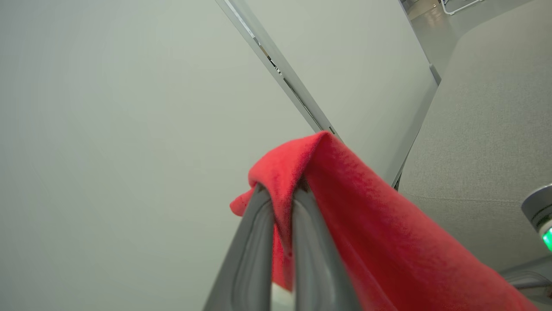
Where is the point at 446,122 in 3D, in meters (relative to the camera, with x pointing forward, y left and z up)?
(0.555, -0.457, 0.069)

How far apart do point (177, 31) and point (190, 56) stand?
0.063 meters

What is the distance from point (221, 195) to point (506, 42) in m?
0.926

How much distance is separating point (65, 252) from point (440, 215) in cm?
76.1

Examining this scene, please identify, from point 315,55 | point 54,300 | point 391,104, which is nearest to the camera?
point 54,300

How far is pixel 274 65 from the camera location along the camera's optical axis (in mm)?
660

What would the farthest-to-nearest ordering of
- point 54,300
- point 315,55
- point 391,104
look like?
1. point 391,104
2. point 315,55
3. point 54,300

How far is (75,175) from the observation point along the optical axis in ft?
1.247

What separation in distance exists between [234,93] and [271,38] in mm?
215

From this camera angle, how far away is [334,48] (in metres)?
0.778

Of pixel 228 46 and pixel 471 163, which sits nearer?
pixel 471 163

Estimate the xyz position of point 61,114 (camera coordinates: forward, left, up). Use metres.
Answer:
(0.374, 0.401, 0.064)

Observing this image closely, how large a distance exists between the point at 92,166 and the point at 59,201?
0.079 m

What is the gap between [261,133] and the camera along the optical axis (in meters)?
0.633

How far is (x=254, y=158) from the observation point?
0.604 metres

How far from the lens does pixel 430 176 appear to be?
49.1cm

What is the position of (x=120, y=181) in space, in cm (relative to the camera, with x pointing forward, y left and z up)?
(42.4, 31.8, -6.7)

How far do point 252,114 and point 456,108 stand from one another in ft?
1.841

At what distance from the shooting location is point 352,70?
0.823m

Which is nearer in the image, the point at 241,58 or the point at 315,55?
the point at 241,58

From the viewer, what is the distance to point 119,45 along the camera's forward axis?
43.5 centimetres

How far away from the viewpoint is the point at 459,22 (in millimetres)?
1811
